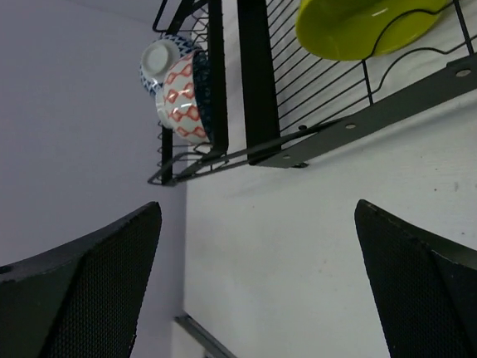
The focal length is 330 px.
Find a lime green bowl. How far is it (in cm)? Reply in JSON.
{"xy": [367, 1], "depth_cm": 26.4}
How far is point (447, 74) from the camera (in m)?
0.190
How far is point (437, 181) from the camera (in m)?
0.257
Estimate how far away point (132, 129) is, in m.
0.777
